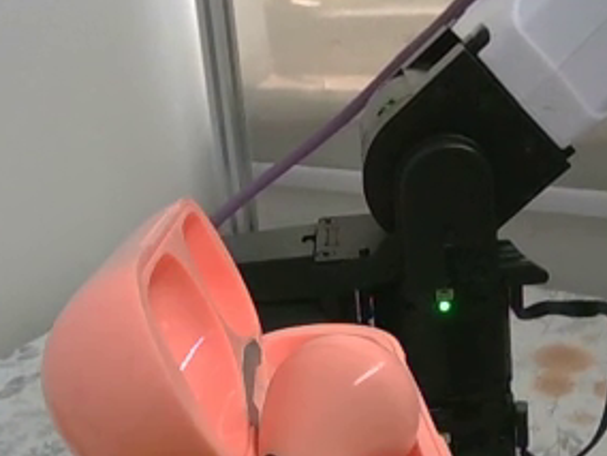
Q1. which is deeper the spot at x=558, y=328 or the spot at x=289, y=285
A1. Probably the spot at x=558, y=328.

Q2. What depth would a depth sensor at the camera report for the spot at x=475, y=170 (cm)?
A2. The camera is 29.4 centimetres from the spot at x=475, y=170.

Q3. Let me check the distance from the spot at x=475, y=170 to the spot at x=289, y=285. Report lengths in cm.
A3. Just about 8.7 centimetres.

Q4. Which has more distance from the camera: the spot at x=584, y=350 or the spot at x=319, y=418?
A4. The spot at x=584, y=350.

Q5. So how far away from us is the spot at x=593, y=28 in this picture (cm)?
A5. 28.9 centimetres.

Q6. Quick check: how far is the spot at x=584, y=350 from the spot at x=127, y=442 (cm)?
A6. Just about 65.2 centimetres.

